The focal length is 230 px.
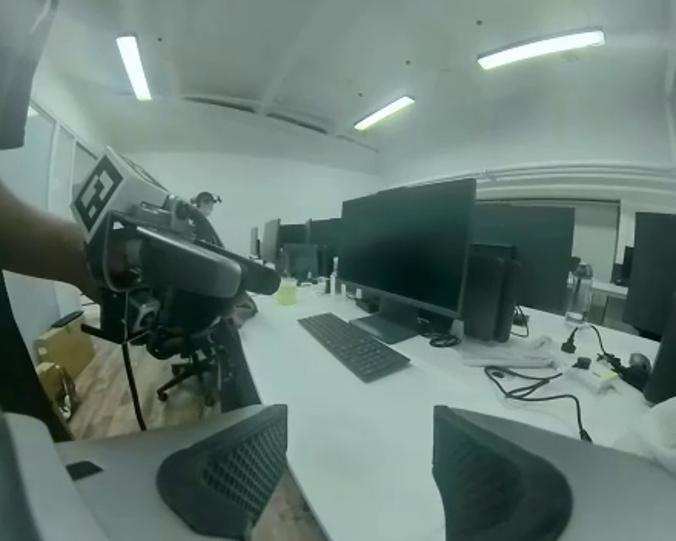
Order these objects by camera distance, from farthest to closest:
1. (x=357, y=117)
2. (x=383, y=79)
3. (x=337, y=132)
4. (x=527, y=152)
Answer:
(x=337, y=132) > (x=357, y=117) > (x=383, y=79) > (x=527, y=152)

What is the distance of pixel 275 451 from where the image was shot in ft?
0.246

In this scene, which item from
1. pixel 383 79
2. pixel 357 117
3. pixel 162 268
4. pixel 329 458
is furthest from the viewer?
pixel 357 117

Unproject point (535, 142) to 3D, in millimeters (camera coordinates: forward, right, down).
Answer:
(2283, 2567, -1796)

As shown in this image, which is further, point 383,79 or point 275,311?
point 383,79

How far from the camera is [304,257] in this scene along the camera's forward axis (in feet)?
5.627

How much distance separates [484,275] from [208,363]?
183.6cm

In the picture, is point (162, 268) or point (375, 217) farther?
point (375, 217)

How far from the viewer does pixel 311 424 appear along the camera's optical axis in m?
0.326

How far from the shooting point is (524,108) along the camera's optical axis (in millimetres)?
2305

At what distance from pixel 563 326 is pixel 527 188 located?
3051 mm

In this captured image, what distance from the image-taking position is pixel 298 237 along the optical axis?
2556 millimetres

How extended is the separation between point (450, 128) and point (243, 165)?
3.620 metres

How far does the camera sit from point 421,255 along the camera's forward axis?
57.6cm

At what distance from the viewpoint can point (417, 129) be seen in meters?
4.065

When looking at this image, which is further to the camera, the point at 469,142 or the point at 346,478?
the point at 469,142

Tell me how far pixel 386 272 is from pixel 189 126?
175.88 inches

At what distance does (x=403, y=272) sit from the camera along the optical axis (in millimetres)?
630

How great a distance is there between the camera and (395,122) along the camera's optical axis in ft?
14.444

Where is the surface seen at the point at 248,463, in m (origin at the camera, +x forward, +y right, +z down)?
(0.058, -0.031, 0.061)

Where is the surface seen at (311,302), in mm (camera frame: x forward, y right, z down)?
(1065, -126, 145)

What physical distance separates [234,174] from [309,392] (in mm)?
4189

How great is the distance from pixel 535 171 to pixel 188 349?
407.1 cm
